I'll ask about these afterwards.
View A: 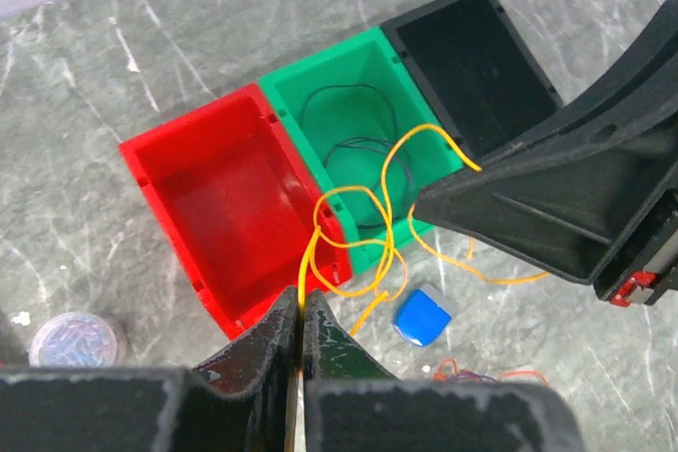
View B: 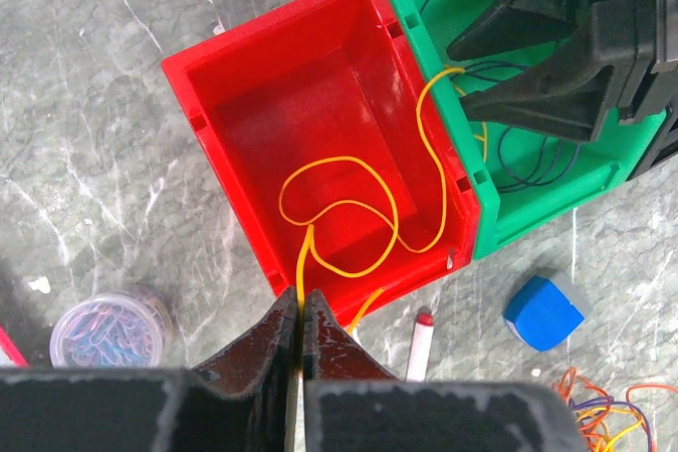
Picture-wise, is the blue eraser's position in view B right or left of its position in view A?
right
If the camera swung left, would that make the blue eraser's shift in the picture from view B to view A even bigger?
no
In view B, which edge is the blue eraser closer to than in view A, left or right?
right
